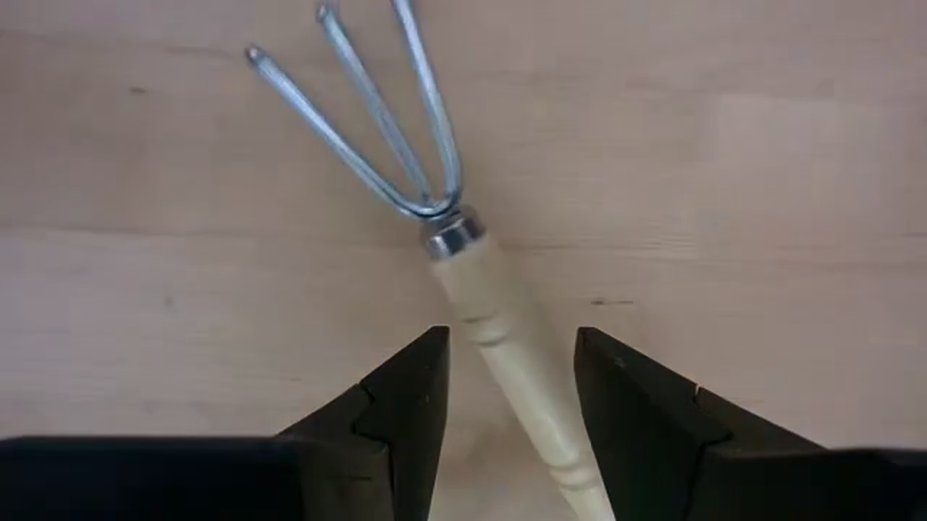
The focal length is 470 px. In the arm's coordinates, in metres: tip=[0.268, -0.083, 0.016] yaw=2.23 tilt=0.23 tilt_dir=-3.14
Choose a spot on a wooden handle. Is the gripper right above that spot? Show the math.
Wooden handle: pixel (507, 327)
Where the gripper would land: (502, 334)
Error right in the image ≈ 0.001 m
Error up in the image ≈ 0.002 m
Image right, in the arm's axes = (cos(yaw), sin(yaw)) = (cos(2.23), sin(2.23)) = (-0.612, 0.790)
Image up, in the arm's axes = (-sin(yaw), cos(yaw)) = (-0.790, -0.612)
Move = error right · image right + error up · image up = 0.001 · (-0.612, 0.790) + 0.002 · (-0.790, -0.612) = (-0.002, 0.000) m
New position = tip + move = (0.268, -0.083) + (-0.002, 0.000) = (0.266, -0.083) m
Length of the move = √((-0.002)² + 0.000²) = 0.002 m
Lined up (within 0.02 m)? 0.002 < 0.02, so yes
